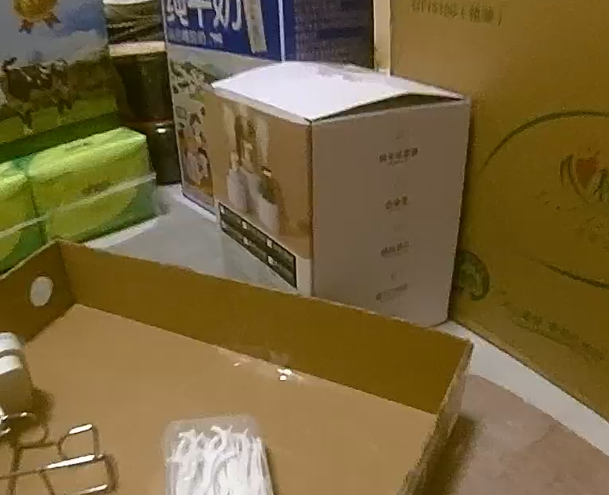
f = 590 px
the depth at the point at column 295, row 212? about 358 millimetres
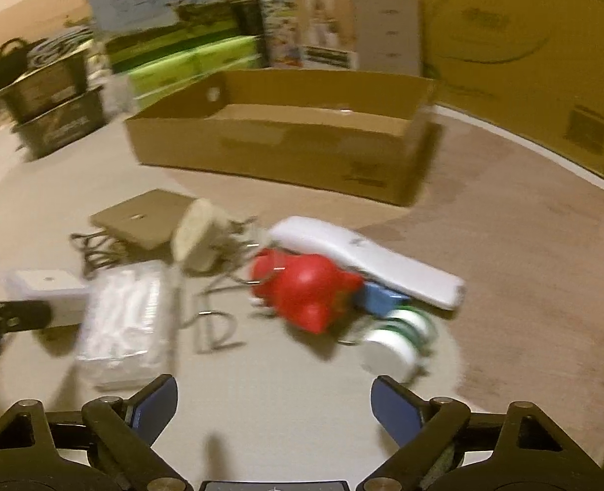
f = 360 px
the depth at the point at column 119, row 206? about 314 millimetres
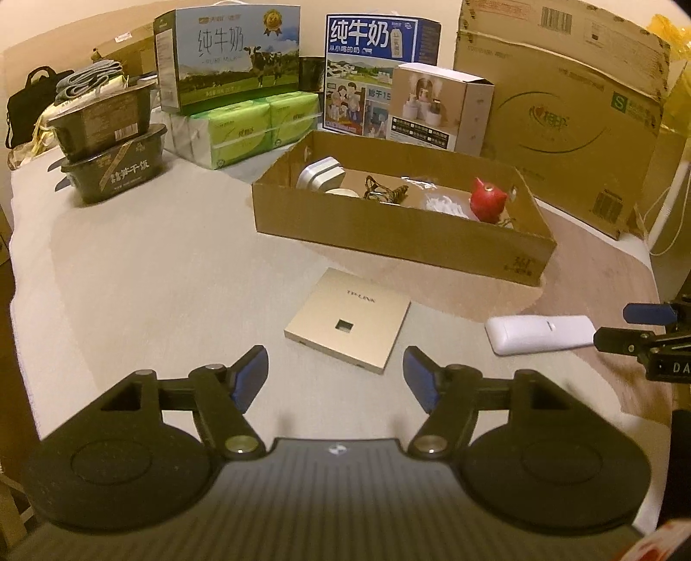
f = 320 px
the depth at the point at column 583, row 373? about 232 millimetres
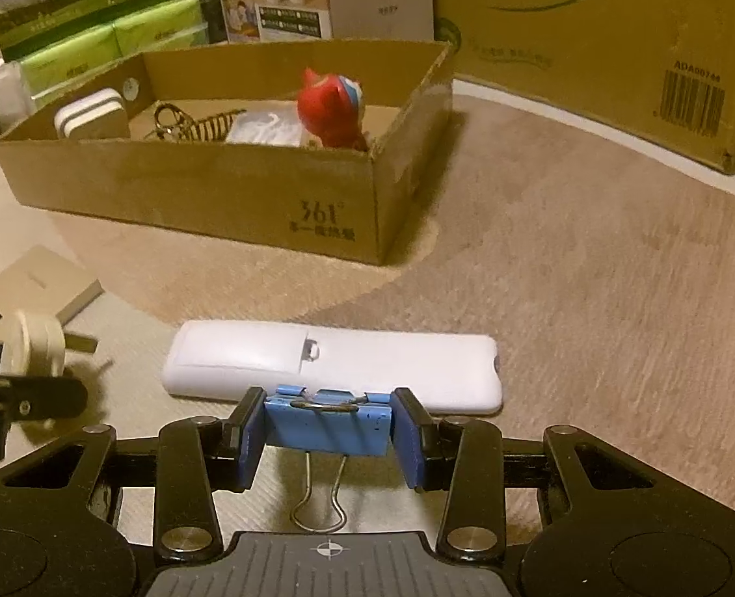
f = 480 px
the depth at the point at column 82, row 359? about 216 millimetres
